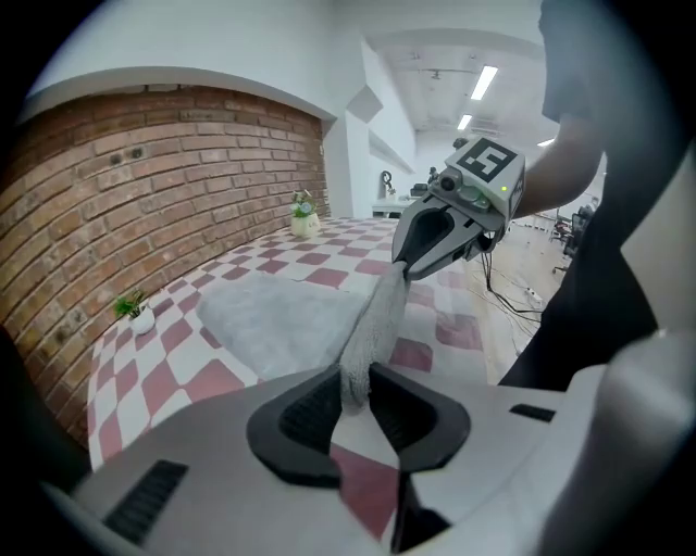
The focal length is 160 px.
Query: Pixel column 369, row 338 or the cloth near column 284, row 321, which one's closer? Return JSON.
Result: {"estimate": "pixel column 369, row 338"}
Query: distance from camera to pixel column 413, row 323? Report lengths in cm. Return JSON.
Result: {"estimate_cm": 21.9}
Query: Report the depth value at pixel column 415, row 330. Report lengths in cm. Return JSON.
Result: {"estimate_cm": 20.7}
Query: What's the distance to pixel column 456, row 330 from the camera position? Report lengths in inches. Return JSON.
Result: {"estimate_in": 7.8}
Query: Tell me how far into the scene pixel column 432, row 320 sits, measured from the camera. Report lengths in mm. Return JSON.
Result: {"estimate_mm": 219}
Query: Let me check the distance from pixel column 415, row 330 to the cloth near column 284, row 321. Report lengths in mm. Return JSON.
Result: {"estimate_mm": 192}
